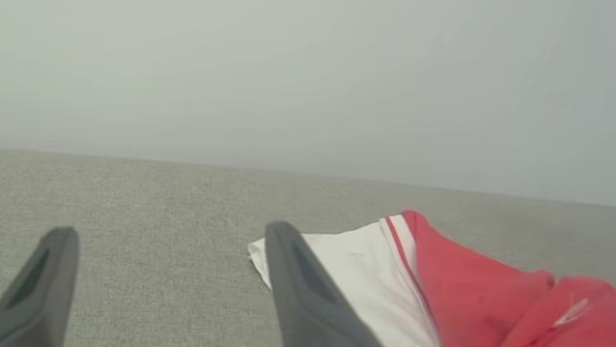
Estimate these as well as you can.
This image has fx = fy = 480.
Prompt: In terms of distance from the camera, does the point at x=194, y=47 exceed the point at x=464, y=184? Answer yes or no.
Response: no

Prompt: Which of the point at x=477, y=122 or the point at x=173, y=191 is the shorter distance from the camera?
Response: the point at x=173, y=191

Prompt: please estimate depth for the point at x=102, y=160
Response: 44.1cm

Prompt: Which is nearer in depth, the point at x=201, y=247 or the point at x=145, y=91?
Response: the point at x=201, y=247

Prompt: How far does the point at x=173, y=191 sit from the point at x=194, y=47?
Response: 25.5cm

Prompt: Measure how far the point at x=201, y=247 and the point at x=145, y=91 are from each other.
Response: 33.8cm

